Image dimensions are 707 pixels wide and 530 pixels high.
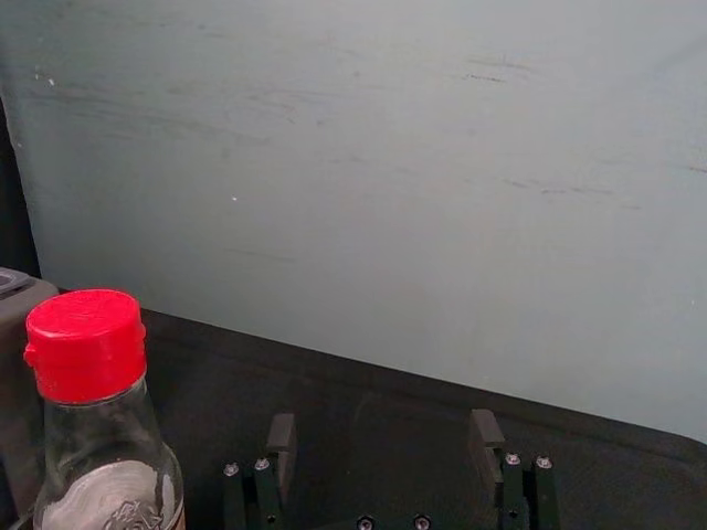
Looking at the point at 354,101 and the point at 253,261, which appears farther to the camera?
the point at 253,261

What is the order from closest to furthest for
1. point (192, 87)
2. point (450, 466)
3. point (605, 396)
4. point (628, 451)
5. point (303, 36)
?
point (450, 466) < point (628, 451) < point (303, 36) < point (192, 87) < point (605, 396)

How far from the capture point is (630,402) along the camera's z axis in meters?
0.693

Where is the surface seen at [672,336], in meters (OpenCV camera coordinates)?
(0.474, 0.104, 0.639)

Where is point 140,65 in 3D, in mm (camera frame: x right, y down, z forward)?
(-321, -304, 654)

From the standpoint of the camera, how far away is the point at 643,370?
2.194ft

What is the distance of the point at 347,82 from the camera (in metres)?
0.603

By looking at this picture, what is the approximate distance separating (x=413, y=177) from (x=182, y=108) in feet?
1.213

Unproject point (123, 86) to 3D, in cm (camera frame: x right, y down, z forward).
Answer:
(-35.8, -28.0, 67.2)

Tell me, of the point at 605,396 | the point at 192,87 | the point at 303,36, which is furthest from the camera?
the point at 605,396

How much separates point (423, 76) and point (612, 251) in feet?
1.183

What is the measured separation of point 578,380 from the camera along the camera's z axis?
69.9 centimetres

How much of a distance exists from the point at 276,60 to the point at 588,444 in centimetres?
59.6

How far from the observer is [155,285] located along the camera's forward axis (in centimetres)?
80.2

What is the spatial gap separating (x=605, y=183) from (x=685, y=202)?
103mm

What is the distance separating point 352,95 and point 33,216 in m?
0.643

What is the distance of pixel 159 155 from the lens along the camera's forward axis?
703 millimetres

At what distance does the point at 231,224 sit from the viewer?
2.373 feet

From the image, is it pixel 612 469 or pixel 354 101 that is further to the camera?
pixel 354 101

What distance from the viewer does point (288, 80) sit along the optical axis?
618 millimetres

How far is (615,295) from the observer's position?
63.5cm

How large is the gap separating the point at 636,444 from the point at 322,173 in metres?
0.507

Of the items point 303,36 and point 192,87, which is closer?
point 303,36
